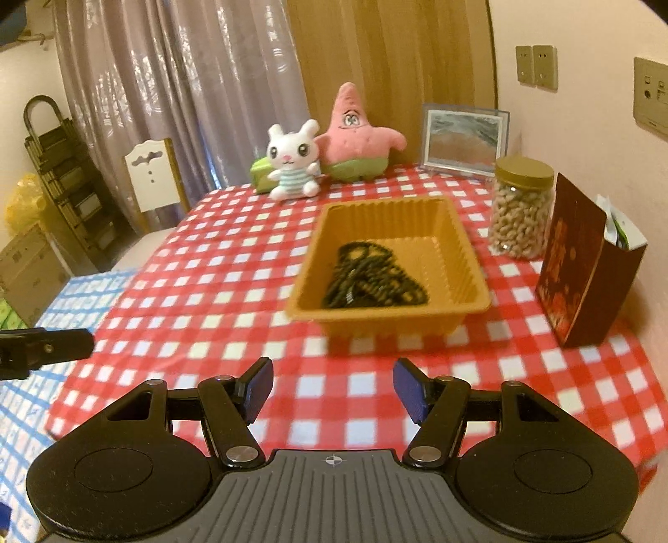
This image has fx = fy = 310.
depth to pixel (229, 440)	6.0 cm.
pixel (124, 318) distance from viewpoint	45.7 cm.
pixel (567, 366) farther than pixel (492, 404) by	18.4 cm.
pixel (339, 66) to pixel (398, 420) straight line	75.8 cm.
